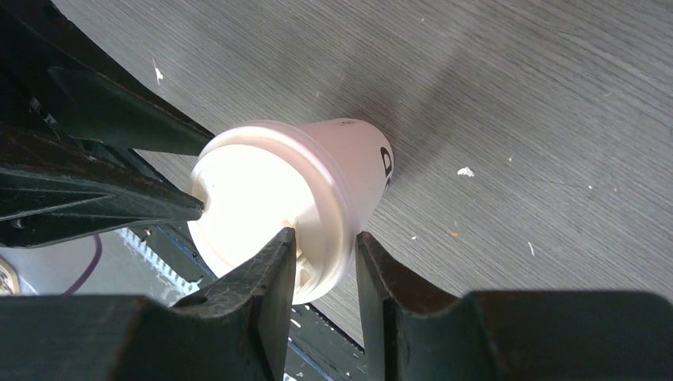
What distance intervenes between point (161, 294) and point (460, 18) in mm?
452

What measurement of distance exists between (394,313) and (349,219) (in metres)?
0.085

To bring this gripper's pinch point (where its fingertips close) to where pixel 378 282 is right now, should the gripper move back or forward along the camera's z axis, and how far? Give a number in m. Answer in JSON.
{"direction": "back", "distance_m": 0.062}

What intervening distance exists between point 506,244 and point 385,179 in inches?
3.63

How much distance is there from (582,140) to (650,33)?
0.055m

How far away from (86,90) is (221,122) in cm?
15.8

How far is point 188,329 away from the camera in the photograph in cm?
4.3

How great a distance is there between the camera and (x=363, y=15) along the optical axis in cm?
21.7

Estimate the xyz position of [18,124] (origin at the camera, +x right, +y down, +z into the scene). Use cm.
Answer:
(-13.6, -3.1, 14.7)

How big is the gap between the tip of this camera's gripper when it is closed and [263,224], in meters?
0.028

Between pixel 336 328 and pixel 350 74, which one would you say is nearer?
pixel 350 74

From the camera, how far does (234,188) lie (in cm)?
15.1

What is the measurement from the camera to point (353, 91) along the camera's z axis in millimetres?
238

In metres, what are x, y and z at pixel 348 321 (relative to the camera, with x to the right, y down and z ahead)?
(0.015, 0.118, 0.318)

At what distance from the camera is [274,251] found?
113mm

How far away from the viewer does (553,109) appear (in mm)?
190

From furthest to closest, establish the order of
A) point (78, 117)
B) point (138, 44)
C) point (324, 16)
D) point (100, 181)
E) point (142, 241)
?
point (142, 241), point (138, 44), point (324, 16), point (78, 117), point (100, 181)

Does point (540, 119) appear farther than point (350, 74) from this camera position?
No

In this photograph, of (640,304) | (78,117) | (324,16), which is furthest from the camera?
(324,16)

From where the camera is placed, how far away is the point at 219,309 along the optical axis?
66mm

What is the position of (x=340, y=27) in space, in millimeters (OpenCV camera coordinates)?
(6, -111, 226)

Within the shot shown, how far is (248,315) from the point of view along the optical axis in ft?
0.203

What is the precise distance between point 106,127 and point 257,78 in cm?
13.0

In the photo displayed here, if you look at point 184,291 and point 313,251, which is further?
point 184,291

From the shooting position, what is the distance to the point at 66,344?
0.103 feet

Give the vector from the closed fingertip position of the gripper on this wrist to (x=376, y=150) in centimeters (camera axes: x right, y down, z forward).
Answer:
(3.1, -4.6, 6.6)

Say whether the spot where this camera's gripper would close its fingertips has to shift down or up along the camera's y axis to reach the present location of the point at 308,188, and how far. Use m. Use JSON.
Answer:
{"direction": "up", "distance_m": 0.021}
